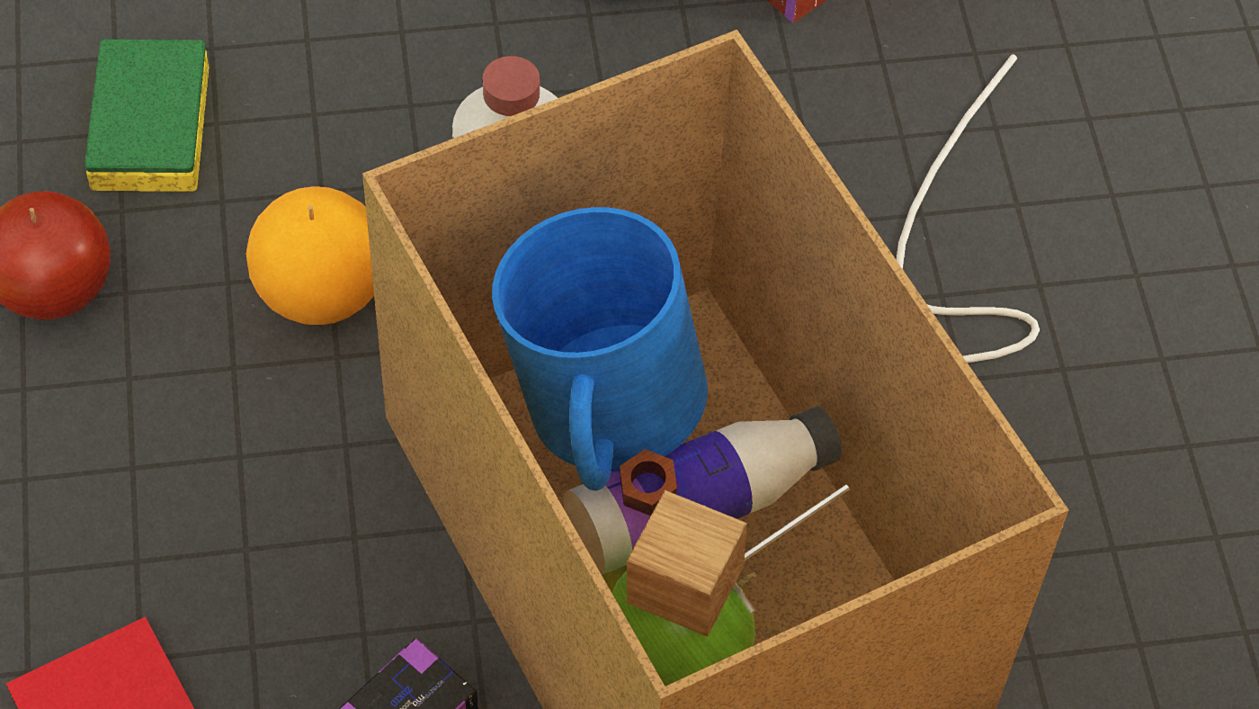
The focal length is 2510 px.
Question: Which has more distance from the camera: the cube at x=685, y=562 or the point at x=834, y=149?
Answer: point at x=834, y=149

Question: camera to the bottle at x=709, y=478 distance pls
Give it in meters.
Answer: 1.22

Question: Say how far the mug at x=593, y=307 is from the bottle at x=709, y=478. Give it in meters.
Answer: 0.11

Question: In this image, is the hex key at x=736, y=586 over 0.6 metres away from the camera? Write 1 for yes and 0 for no.
Answer: 1

Question: Could you work out the distance between the hex key at x=736, y=586 and the point at x=796, y=214, in meters?
Answer: 0.19

Question: Depth reading at the mug at x=593, y=307, in meters?
Answer: 1.25

Question: Please tell me the depth of the point at x=852, y=333 as seen from the camera. Give it in meters.
Answer: 1.23

Question: what is distance of the point at x=796, y=214 to the camera
Give it in meters.
Answer: 1.24

